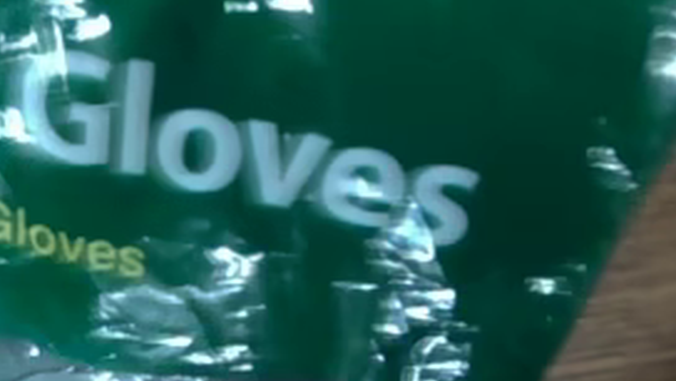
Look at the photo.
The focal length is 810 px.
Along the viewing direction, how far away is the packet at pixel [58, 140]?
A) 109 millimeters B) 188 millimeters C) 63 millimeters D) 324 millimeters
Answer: C
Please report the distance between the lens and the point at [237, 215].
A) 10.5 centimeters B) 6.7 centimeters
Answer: B
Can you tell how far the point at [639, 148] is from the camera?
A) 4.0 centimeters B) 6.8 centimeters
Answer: B
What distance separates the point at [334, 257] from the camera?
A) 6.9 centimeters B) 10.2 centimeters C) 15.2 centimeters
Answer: A
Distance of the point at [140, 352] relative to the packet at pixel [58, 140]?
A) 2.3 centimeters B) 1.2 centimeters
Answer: A
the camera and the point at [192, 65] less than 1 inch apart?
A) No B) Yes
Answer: A
